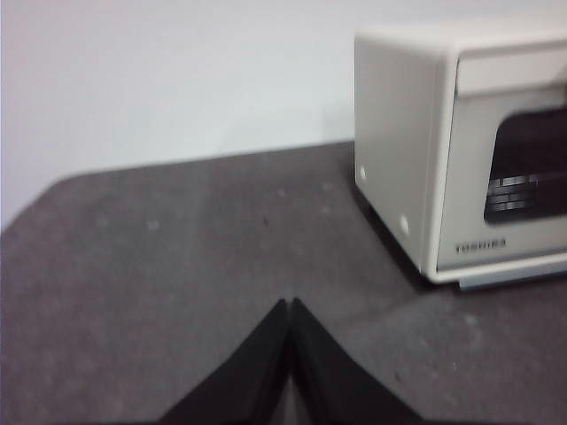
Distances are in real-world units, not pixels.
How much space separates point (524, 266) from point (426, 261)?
0.082m

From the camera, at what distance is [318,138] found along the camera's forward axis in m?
0.757

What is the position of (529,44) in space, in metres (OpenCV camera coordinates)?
(0.144, -0.102, 0.243)

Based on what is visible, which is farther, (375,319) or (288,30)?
(288,30)

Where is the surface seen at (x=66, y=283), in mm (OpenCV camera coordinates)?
(-229, 73, 414)

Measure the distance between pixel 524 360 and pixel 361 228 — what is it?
8.50 inches

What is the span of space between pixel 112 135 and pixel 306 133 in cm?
34.5

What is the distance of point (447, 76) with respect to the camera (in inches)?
9.75

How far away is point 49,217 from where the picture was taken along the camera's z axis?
0.565 m

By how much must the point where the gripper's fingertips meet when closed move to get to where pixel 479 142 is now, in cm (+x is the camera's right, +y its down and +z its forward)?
(12.5, -7.7, 14.6)

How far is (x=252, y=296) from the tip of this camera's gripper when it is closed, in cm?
25.5

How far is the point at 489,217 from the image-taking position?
0.302 meters

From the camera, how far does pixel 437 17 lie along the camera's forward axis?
68.0 cm

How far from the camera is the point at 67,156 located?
2.337ft

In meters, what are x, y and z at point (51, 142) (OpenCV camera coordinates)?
(-0.411, -0.121, 0.698)

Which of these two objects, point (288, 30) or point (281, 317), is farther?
point (288, 30)

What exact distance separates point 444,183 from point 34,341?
35.3cm

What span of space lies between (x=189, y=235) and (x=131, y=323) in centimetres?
15.1

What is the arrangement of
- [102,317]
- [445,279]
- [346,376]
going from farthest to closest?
[102,317] → [445,279] → [346,376]

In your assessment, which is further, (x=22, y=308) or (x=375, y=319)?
(x=22, y=308)

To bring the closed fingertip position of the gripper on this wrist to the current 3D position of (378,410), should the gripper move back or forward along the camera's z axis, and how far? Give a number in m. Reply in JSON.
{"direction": "back", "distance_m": 0.057}

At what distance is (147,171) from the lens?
2.308ft

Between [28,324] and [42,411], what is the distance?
0.112 metres

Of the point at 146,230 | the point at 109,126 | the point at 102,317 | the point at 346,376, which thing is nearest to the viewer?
the point at 346,376

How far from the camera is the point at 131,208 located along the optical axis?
1.866 ft

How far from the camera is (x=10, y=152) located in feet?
2.282

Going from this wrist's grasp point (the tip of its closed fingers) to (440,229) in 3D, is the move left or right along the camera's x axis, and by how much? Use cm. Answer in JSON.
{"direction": "right", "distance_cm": 11.1}
